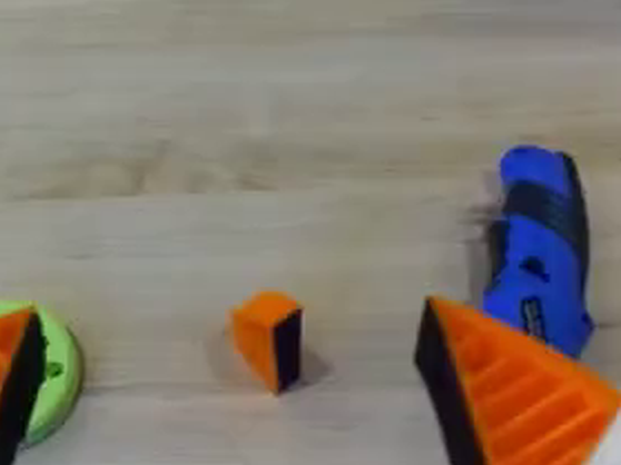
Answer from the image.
Is it the case that the spot at (45, 114) is closer to the camera than the point at (539, 250)? Return a boolean.

false

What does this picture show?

It shows a gripper's orange and black fingers over a light wooden surface holding a few colorful objects, including a small orange and black block.

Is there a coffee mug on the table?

No, there is no coffee mug in view.

For this image, determine the depth of the spot at (163, 210). Answer in meters. Roughly is fine.

approximately 0.52 m

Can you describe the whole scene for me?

A pale wooden surface is seen from above, with the orange and black fingers of a gripper reaching in from the lower left and lower right. Between them sits a small orange block with a dark side. A round green object is partly hidden at the left, and a blue and black object lies at the right.

The spot at (395, 10) — depth, in meters? Roughly is fine.

approximately 0.61 m

quick q: the spot at (312, 83) under 0.3 m from the cam? Return a boolean.

false

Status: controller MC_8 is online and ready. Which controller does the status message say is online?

Controller MC_8.

